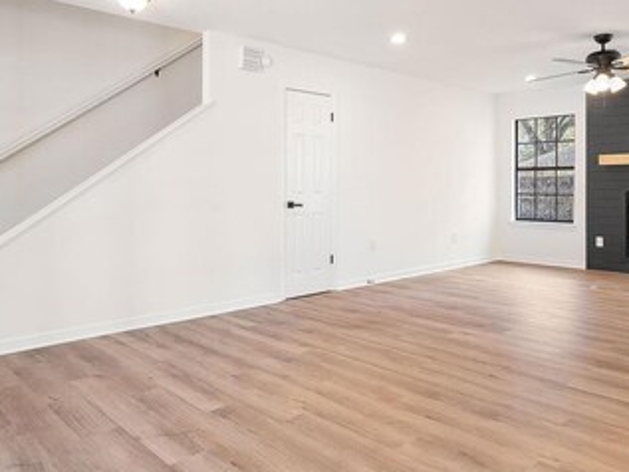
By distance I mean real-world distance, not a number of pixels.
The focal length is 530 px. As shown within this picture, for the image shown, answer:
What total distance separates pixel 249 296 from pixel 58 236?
189cm

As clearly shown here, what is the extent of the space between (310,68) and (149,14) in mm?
1870

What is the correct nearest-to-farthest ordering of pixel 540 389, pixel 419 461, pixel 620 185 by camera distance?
pixel 419 461
pixel 540 389
pixel 620 185

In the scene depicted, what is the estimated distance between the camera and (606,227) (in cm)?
730

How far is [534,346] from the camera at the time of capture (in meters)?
4.01

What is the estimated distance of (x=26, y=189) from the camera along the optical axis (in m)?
5.22

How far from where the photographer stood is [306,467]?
7.88 ft

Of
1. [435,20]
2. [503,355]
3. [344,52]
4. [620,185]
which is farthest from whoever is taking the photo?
[620,185]

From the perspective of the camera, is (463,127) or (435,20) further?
(463,127)

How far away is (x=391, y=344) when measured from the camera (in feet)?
13.6

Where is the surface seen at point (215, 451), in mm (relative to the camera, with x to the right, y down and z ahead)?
(-446, 966, 2546)

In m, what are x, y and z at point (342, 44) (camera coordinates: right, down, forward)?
(0.30, -2.02, 5.36)

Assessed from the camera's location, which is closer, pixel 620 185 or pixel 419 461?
pixel 419 461

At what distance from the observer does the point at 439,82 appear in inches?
287

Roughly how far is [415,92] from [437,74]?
0.38m

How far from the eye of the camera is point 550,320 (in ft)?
15.6

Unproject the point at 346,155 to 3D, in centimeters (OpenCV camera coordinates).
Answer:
(39, -97, 619)

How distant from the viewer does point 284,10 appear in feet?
14.1

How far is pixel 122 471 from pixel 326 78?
4590 millimetres

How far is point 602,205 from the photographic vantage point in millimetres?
7306

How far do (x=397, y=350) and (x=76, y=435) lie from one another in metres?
2.19

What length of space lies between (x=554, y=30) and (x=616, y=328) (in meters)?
2.73

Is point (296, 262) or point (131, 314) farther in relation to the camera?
point (296, 262)
